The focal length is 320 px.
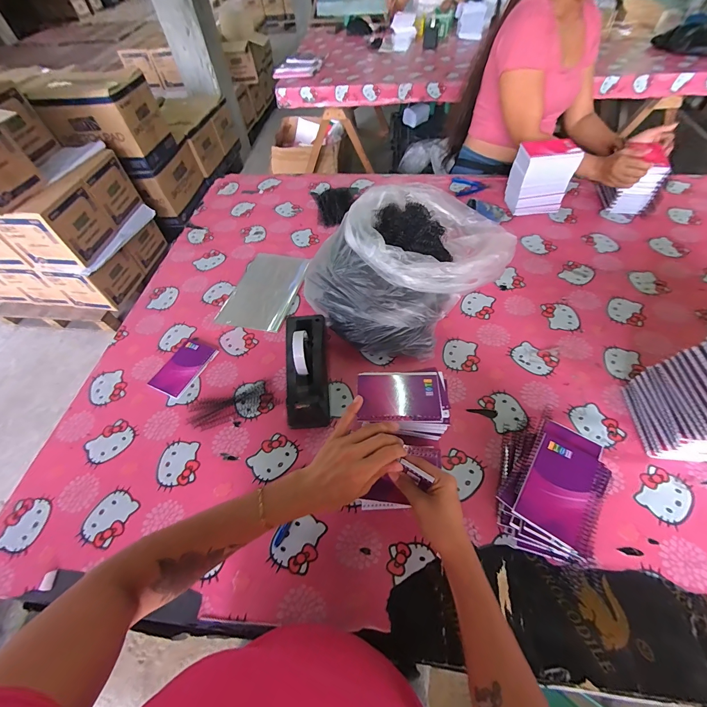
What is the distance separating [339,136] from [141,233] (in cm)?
150.9

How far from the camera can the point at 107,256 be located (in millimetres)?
1863

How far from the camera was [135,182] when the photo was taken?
206.3 cm

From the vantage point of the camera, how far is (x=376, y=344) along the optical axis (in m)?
0.667

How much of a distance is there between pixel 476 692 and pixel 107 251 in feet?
7.772

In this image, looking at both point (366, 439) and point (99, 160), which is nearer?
point (366, 439)

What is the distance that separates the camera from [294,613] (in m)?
0.462

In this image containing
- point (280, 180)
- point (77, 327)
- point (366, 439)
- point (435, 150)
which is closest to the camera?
point (366, 439)

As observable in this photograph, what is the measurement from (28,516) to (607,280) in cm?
128.2

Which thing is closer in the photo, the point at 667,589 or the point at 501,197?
the point at 667,589

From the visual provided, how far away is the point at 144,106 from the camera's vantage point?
2084mm

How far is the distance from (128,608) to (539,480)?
1.650 feet

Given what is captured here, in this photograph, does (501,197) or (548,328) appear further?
(501,197)

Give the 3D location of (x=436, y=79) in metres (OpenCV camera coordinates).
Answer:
(0.445, -1.466, 1.739)

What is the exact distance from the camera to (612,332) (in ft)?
2.337

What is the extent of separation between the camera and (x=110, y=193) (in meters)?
1.885

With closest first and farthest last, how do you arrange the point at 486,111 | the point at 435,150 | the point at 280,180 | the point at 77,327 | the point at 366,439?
the point at 366,439, the point at 486,111, the point at 280,180, the point at 77,327, the point at 435,150

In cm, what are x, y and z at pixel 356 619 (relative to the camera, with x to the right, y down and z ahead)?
(0.5, 37.3, 45.5)

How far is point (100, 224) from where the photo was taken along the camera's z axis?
181.5 centimetres

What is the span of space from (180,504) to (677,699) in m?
0.728

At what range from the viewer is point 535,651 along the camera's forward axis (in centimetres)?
42.8

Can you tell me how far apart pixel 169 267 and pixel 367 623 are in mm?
934

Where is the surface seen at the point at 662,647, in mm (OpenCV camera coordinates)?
(405, 385, 425)
